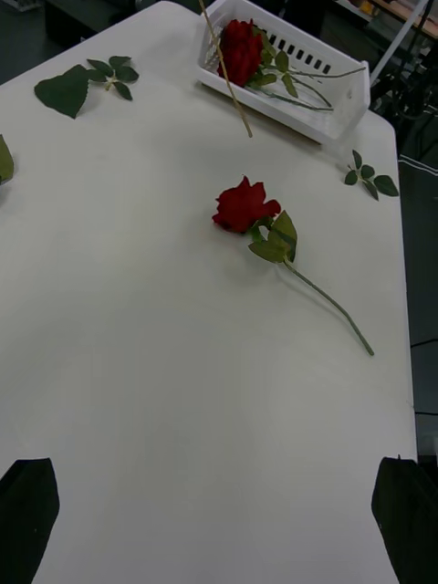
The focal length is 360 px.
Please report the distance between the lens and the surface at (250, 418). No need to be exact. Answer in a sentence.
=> The camera sees the surface at (250, 418) at a depth of 38 cm.
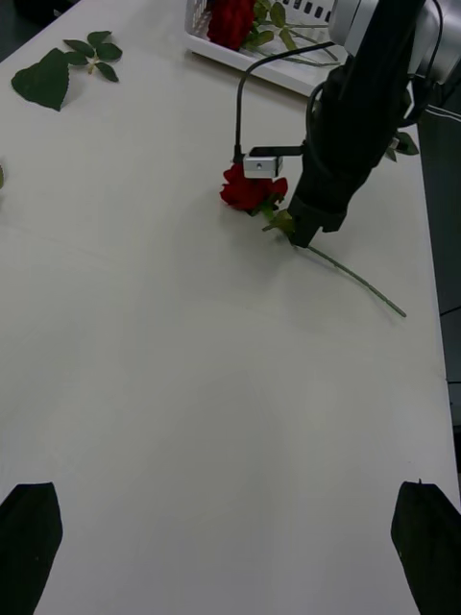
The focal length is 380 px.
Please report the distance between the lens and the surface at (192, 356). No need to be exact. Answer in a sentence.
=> The camera sees the surface at (192, 356) at a depth of 40 cm.
